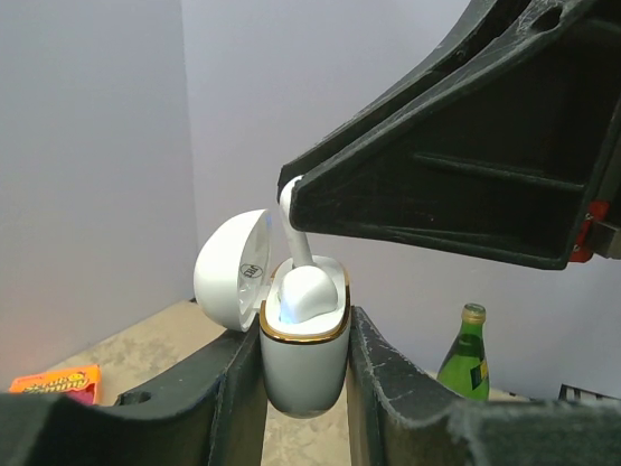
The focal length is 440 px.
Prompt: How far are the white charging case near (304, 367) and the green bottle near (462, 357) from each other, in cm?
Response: approximately 47.6 centimeters

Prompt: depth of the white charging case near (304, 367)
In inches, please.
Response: approximately 4.0 inches

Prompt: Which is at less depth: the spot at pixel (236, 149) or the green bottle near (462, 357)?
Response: the green bottle near (462, 357)

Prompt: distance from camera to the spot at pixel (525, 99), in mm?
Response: approximately 108 millimeters

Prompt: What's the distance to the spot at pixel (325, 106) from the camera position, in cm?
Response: approximately 73.5 centimeters

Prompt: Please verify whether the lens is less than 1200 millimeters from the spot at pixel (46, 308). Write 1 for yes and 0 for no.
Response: 1

